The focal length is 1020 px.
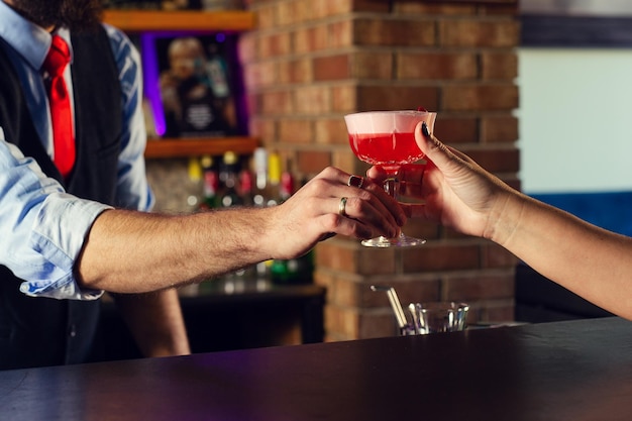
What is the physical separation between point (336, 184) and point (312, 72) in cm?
170

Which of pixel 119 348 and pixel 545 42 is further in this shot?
pixel 545 42

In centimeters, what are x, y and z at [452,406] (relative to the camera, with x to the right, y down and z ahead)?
(15, 21, 110)

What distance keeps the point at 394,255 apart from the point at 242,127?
0.94m

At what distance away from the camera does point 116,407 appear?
113cm

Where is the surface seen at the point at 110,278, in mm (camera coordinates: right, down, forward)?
(-319, 105, 1588)

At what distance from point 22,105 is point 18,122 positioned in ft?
0.14

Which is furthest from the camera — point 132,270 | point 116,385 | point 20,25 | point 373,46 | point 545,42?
point 545,42

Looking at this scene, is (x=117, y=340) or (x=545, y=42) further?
(x=545, y=42)

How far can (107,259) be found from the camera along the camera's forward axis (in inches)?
61.9

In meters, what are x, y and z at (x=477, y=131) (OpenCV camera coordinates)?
(0.46, -0.23, 2.94)

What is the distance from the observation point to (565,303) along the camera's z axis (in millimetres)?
2699

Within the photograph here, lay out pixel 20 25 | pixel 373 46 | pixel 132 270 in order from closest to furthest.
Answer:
pixel 132 270 < pixel 20 25 < pixel 373 46

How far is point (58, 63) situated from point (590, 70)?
2475mm

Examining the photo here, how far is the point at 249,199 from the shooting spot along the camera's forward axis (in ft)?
10.7

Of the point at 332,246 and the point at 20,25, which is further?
the point at 332,246

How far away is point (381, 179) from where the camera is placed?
1.64 m

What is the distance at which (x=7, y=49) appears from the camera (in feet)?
6.08

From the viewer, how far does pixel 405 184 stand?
1627 mm

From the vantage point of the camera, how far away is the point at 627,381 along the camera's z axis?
121 cm

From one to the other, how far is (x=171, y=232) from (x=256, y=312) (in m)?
1.66

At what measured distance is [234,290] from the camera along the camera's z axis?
2.94 metres

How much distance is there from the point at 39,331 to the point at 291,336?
4.26 ft
